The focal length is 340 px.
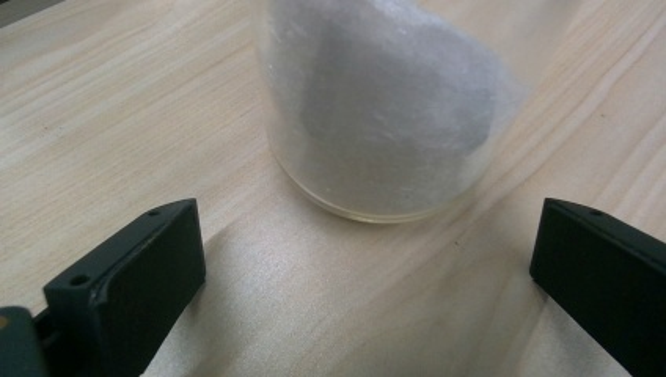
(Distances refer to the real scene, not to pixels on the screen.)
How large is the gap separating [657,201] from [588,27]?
0.093 metres

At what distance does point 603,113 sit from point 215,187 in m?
0.154

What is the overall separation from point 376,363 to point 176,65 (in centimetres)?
14.0

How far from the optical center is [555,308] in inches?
3.84

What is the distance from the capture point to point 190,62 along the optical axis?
14.8cm

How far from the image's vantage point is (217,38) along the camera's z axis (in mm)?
155

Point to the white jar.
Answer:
(380, 110)

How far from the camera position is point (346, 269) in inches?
4.20

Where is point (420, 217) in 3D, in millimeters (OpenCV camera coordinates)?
(29, 10, 115)

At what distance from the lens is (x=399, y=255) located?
0.109m

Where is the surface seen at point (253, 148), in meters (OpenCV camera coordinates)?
(-0.030, -0.015, 0.127)

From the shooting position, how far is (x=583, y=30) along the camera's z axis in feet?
0.526

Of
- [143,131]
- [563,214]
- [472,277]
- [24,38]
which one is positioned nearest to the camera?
[563,214]

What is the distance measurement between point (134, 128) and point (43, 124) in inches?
1.42

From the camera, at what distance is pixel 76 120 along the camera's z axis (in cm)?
13.3

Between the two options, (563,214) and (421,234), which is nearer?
(563,214)

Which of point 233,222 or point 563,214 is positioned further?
point 233,222

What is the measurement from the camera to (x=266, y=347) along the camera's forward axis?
0.315 ft
